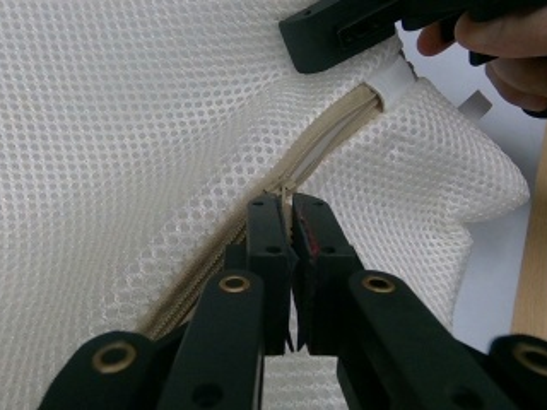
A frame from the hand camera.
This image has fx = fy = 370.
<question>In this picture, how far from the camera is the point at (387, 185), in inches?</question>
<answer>5.7 in</answer>
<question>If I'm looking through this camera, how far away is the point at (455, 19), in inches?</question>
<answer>5.9 in</answer>
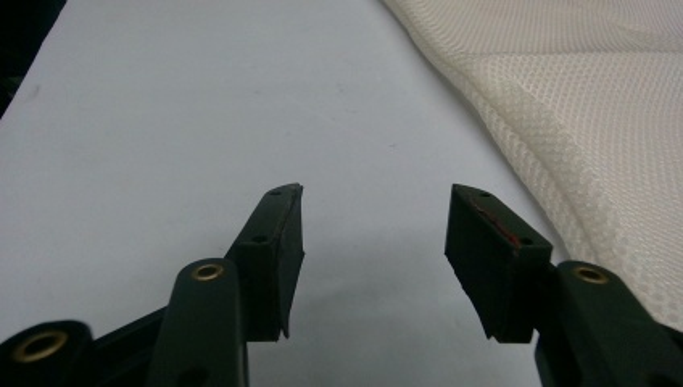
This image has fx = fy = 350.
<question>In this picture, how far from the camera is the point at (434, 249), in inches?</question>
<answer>5.5 in</answer>
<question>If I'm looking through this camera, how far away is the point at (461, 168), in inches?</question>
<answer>6.7 in</answer>
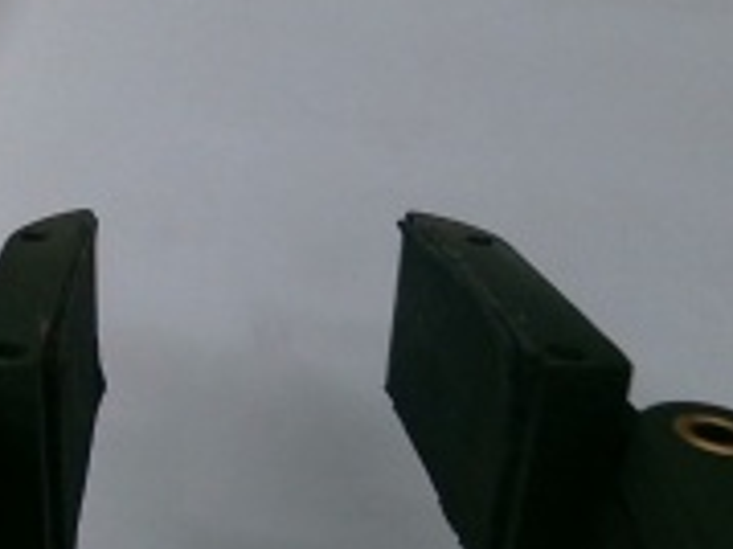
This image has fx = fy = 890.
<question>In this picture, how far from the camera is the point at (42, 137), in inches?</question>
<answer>7.3 in</answer>
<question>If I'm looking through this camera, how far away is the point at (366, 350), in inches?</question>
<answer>6.2 in</answer>
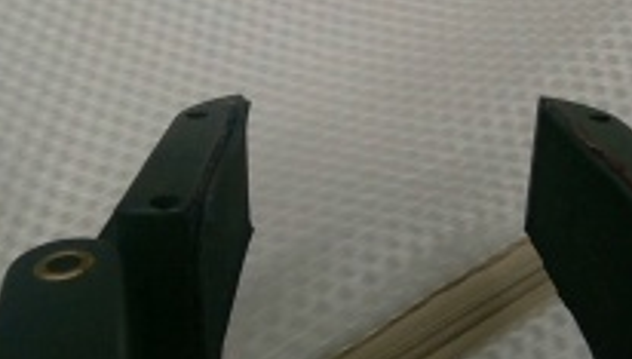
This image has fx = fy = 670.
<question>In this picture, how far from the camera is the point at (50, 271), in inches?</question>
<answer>2.8 in</answer>
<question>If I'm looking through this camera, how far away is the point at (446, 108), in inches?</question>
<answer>6.1 in</answer>
